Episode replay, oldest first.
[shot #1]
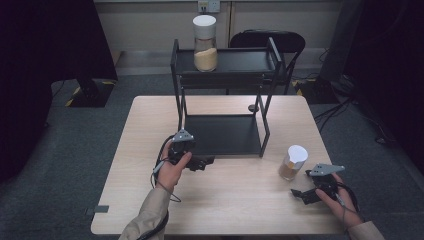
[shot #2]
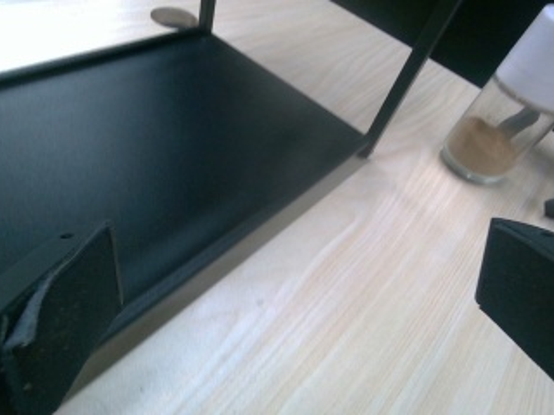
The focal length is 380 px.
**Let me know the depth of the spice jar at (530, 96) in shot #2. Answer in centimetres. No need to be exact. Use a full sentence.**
The z-distance from the camera to the spice jar at (530, 96) in shot #2 is 29 cm.

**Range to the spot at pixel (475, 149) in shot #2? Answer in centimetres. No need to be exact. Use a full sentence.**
The distance from the camera to the spot at pixel (475, 149) in shot #2 is 33 cm.

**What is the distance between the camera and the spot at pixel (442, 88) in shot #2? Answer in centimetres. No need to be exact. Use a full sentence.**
The estimated depth of the spot at pixel (442, 88) in shot #2 from the camera is 47 cm.

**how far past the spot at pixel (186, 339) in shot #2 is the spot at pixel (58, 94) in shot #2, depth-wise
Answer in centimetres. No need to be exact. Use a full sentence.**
The difference in camera distance, the spot at pixel (58, 94) in shot #2 minus the spot at pixel (186, 339) in shot #2, is 9 cm.

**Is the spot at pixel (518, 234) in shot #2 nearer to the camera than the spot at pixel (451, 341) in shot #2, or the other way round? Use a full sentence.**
Between the spot at pixel (518, 234) in shot #2 and the spot at pixel (451, 341) in shot #2, the nearer to the camera turns out to be the spot at pixel (518, 234) in shot #2.

